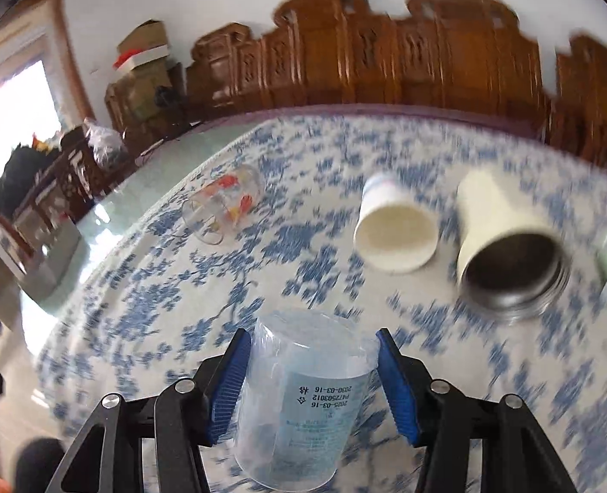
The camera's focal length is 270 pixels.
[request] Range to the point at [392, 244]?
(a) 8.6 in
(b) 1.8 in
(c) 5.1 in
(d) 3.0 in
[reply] a
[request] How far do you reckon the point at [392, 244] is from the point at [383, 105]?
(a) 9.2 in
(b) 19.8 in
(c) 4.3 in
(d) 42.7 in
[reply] d
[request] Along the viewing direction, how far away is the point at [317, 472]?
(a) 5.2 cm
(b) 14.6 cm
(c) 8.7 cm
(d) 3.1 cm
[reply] c
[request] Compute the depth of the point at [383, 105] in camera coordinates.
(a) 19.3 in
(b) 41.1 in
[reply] b
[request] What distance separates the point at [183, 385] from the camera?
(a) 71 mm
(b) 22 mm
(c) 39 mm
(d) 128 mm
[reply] a
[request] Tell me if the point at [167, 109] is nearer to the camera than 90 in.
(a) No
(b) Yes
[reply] b
